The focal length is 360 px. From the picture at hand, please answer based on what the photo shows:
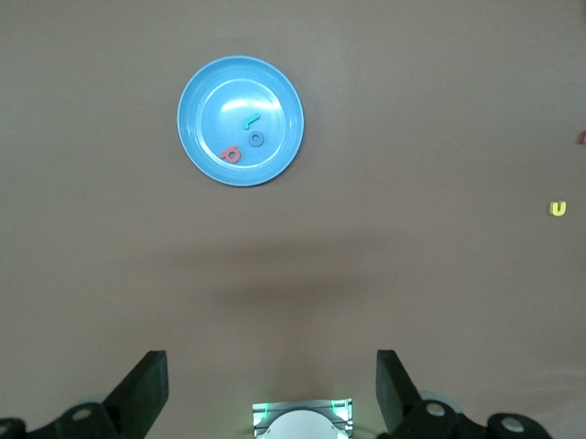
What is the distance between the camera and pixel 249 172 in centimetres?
58.5

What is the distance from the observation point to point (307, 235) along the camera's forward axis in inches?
24.44

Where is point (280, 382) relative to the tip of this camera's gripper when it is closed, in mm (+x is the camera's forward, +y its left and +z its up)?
(516, 19, -245)

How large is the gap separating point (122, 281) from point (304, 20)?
21.04 inches

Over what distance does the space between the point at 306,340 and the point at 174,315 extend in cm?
24.7

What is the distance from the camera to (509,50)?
568 mm

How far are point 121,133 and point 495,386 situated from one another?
2.749ft

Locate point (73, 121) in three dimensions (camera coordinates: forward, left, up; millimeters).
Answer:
(568, 359, 166)

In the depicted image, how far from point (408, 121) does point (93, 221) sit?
1.834ft

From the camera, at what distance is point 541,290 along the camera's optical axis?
658mm

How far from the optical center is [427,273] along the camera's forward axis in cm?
64.3

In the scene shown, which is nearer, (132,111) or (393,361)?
(393,361)

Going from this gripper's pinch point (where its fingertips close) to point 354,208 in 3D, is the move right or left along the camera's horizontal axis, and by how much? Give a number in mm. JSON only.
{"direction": "right", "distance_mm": 112}

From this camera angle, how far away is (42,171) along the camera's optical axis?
0.583 m

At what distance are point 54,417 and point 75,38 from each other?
0.688 metres

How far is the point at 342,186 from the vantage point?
1.985ft

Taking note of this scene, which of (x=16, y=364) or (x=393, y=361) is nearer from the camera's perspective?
(x=393, y=361)

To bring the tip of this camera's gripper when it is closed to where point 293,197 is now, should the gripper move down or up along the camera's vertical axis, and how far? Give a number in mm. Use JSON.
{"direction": "up", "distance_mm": 107}

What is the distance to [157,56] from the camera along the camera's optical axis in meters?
0.552

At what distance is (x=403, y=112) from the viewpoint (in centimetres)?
58.3

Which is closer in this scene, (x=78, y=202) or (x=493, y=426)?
(x=493, y=426)

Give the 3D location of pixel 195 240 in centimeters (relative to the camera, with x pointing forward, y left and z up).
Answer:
(61.6, 17.4, -2.9)

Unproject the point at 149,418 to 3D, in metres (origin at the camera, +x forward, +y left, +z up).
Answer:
(0.133, 0.055, -0.074)

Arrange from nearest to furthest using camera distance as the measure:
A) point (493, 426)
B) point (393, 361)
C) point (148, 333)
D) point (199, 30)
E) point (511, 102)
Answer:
point (493, 426) < point (393, 361) < point (199, 30) < point (511, 102) < point (148, 333)

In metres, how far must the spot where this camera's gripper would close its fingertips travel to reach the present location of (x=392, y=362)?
0.057

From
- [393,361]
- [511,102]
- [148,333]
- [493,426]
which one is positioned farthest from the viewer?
[148,333]

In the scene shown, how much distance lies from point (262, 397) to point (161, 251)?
342mm
